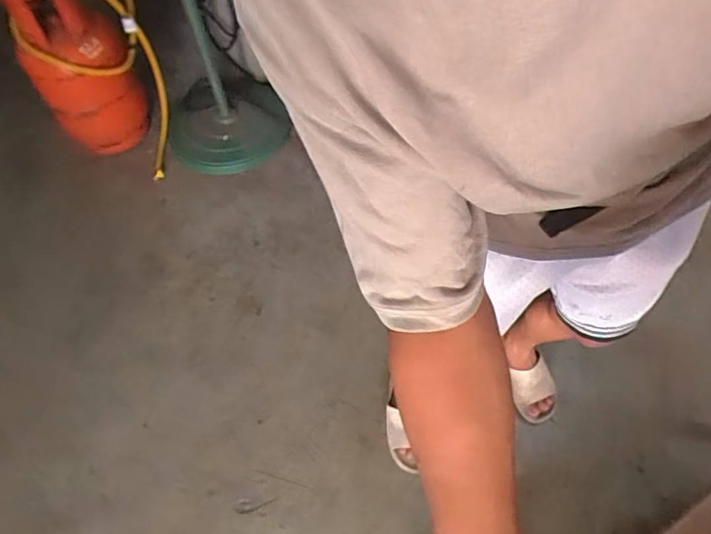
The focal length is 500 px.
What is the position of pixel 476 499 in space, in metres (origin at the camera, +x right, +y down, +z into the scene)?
(0.085, 0.163, 0.348)

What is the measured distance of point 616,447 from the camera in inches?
50.95

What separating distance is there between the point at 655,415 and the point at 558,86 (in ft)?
4.387

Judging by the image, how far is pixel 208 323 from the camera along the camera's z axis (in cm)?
151.8

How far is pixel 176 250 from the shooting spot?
1.560 meters

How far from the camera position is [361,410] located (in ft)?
4.317

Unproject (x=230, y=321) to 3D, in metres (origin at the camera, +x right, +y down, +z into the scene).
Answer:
(-0.383, 0.167, 1.519)

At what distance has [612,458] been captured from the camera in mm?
1280

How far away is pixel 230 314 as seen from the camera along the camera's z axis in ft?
5.001

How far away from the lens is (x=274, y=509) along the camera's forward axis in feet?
3.932

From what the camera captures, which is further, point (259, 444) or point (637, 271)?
point (259, 444)

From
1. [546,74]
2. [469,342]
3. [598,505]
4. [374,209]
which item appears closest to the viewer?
[546,74]

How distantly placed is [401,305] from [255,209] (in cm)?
137.1

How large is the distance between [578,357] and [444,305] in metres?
1.201

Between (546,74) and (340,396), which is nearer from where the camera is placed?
(546,74)

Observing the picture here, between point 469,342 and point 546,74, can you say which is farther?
point 469,342

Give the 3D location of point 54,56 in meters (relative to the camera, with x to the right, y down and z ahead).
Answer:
(-0.864, -0.603, 1.419)

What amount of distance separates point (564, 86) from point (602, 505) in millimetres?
1248

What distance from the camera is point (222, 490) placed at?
4.048 ft

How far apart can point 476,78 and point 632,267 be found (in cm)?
50.8

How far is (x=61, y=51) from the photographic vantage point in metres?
1.401

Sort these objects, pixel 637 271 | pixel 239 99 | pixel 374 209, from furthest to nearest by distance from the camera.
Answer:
pixel 239 99
pixel 637 271
pixel 374 209

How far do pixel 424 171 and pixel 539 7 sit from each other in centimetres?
9.9
